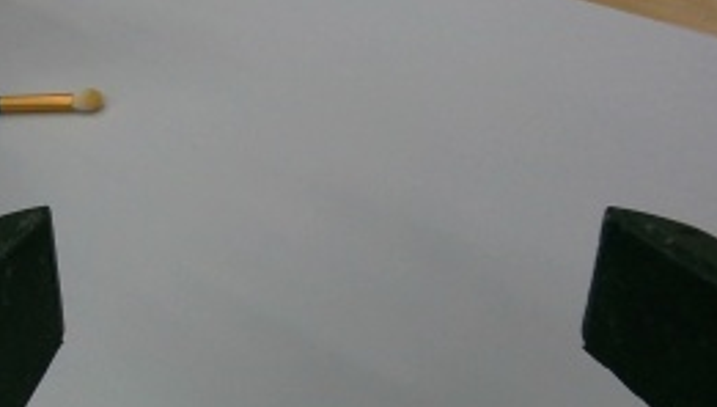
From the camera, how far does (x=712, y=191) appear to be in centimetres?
28.4

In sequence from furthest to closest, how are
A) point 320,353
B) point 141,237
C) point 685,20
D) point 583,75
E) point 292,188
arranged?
point 685,20 → point 583,75 → point 292,188 → point 141,237 → point 320,353

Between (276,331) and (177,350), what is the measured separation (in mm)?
35

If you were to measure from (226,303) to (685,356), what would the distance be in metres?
0.16

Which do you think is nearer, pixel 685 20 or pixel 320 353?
pixel 320 353

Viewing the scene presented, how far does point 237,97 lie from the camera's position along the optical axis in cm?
29.0

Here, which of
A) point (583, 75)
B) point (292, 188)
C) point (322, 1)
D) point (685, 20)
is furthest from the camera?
point (685, 20)

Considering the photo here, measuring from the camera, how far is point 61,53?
298mm

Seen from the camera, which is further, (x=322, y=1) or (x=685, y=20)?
(x=685, y=20)

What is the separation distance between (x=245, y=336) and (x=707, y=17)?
38.1 cm

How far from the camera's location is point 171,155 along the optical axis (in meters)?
0.26

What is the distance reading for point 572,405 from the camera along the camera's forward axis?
0.21m

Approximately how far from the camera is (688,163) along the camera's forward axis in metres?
0.29

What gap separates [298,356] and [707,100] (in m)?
0.25

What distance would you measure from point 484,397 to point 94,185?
0.567 feet

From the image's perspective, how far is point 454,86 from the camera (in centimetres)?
31.4

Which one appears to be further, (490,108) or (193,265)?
(490,108)

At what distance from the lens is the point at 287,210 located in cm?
24.7

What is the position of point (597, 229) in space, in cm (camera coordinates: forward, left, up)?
(26.2, -9.6, -1.1)

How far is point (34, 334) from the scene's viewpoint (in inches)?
3.07

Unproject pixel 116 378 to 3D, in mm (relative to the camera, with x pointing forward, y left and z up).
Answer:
(189, 80, -58)

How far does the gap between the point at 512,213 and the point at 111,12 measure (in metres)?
0.24

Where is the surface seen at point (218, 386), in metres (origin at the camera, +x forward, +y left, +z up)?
(0.194, 0.047, -0.060)
